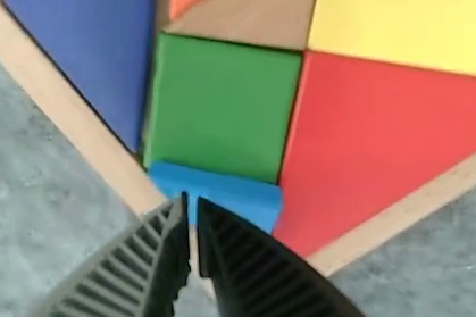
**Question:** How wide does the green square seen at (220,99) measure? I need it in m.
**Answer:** 0.036

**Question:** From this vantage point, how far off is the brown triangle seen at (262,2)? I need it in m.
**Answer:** 0.123

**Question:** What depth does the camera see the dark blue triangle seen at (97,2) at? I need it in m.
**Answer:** 0.123

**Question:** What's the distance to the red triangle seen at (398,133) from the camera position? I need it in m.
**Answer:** 0.134

